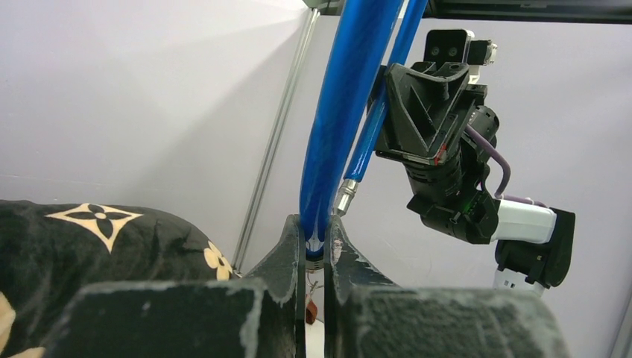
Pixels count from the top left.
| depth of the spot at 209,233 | 39.8in |
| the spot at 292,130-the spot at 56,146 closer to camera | The spot at 56,146 |
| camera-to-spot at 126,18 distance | 25.5in |
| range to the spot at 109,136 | 27.0in |
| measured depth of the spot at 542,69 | 31.1in |
